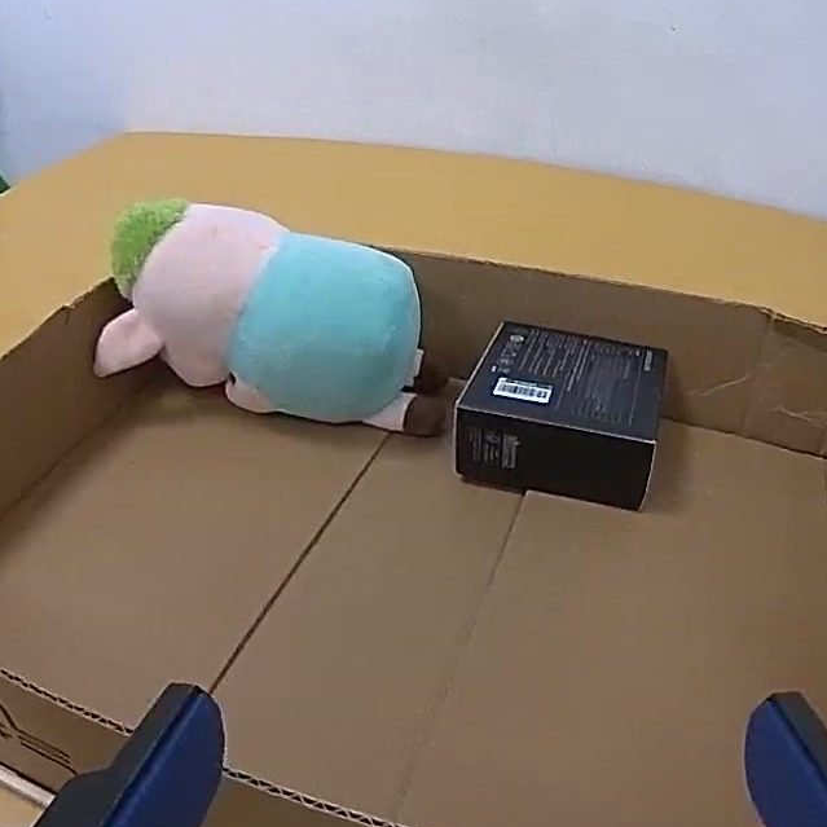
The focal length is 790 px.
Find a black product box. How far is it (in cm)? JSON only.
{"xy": [558, 412], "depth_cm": 38.9}
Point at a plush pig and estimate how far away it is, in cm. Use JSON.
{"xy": [307, 324], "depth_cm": 39.8}
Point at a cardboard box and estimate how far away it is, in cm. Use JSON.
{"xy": [487, 703], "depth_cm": 30.8}
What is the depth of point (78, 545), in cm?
35.6
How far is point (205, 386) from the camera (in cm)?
44.7
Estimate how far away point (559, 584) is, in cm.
36.2
